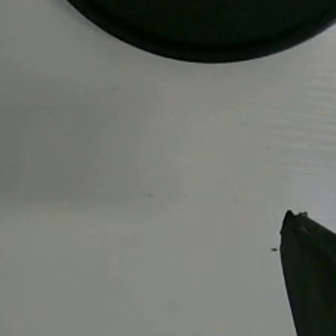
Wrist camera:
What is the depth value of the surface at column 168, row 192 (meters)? 0.260 meters
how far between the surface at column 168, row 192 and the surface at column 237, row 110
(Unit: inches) 1.9 inches
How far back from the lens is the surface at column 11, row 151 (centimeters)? 25.2 centimeters
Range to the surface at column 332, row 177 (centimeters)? 25.9 centimeters
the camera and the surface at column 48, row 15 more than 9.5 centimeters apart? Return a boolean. true
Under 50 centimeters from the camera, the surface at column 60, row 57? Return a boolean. true
